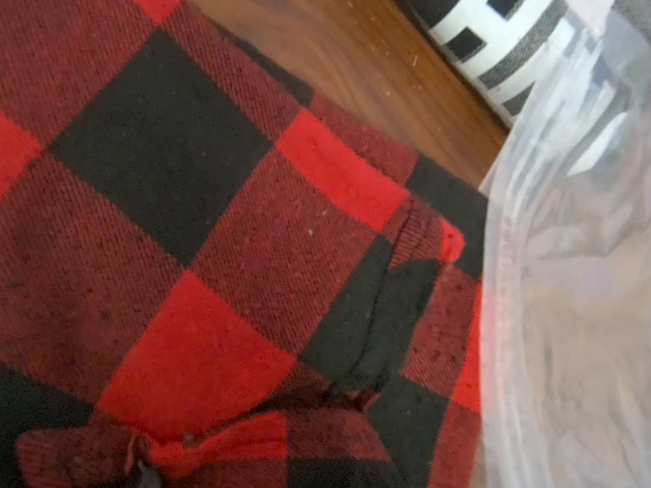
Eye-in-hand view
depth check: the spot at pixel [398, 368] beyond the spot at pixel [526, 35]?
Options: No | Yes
No
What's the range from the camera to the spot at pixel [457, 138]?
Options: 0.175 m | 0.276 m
0.175 m
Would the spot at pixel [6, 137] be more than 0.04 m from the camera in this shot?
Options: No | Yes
Yes
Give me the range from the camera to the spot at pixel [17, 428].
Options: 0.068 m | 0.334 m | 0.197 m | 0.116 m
0.068 m
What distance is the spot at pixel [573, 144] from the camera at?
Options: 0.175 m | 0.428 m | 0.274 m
0.175 m
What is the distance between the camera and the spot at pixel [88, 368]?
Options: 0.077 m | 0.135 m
0.077 m
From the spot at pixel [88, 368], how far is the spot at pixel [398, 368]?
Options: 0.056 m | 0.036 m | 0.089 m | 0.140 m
0.089 m
